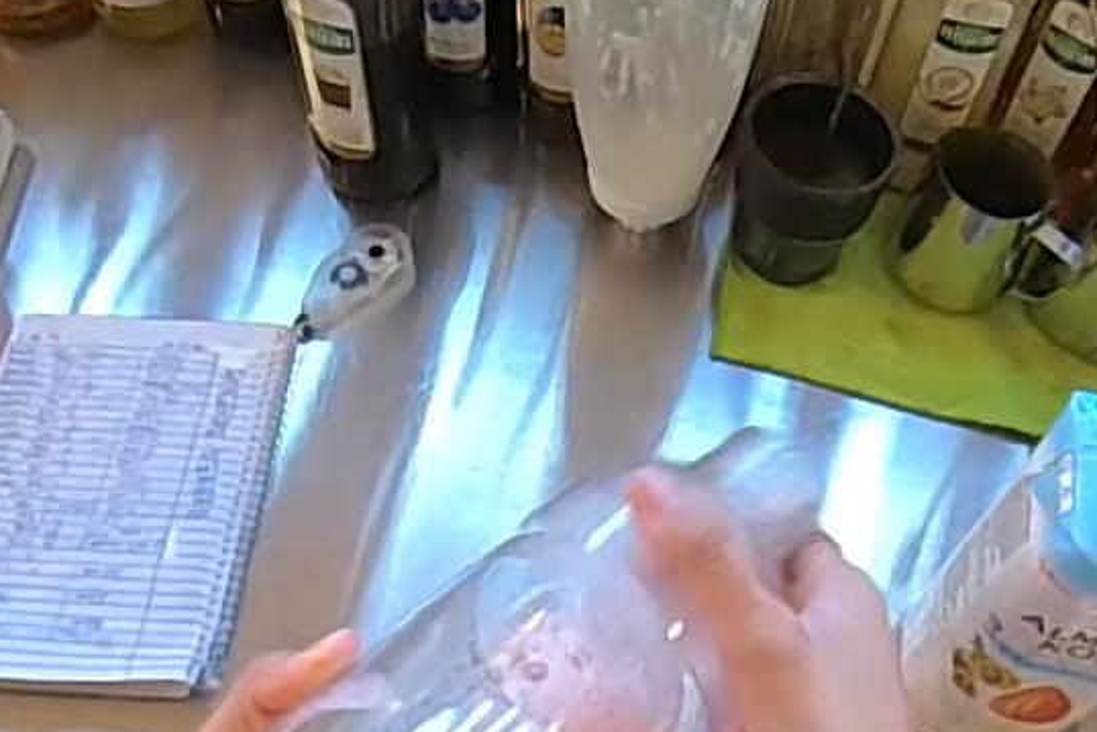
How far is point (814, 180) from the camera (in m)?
0.647
